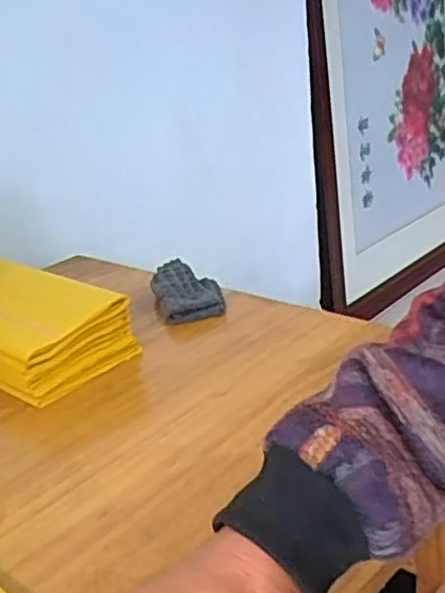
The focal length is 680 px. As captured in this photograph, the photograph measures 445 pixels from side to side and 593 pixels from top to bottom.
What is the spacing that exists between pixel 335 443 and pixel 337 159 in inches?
51.89

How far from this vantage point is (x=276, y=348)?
2.103ft

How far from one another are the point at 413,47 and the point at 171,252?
82.2 cm

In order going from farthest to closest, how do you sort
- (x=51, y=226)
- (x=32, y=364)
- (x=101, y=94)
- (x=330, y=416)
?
(x=51, y=226) → (x=101, y=94) → (x=32, y=364) → (x=330, y=416)

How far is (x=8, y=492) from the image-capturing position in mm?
487

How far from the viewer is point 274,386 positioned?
579 mm

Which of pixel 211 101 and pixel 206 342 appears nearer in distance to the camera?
pixel 206 342

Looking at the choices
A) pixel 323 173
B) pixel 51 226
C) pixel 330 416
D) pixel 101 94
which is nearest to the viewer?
pixel 330 416

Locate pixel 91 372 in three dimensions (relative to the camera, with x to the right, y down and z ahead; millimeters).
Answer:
(-121, 70, 622)

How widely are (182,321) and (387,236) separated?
1118mm

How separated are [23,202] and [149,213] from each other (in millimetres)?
266

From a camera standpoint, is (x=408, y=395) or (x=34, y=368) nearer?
(x=408, y=395)

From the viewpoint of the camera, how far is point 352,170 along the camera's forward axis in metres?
1.602

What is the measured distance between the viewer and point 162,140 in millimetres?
1104

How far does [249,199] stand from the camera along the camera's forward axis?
137.1cm

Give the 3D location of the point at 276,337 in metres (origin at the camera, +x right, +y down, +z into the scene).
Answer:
(0.052, 0.040, 0.660)

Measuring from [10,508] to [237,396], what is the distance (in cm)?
20.2

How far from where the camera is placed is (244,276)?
1455 millimetres

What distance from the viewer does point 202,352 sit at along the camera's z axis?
0.658 meters

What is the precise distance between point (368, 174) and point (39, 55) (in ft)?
3.537

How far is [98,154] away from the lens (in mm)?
1010

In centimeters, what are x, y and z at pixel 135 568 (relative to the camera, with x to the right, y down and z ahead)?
(-5.3, 16.6, 40.2)

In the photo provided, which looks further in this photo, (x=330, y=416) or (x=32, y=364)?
(x=32, y=364)
